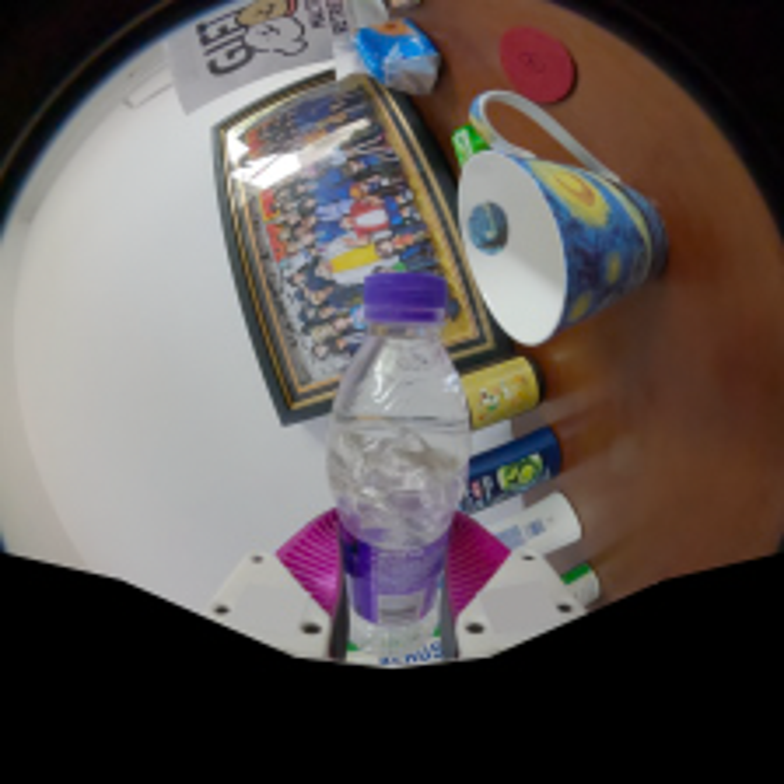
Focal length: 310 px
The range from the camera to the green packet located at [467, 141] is 22.7 cm.
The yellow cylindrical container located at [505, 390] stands 9.3 cm high.
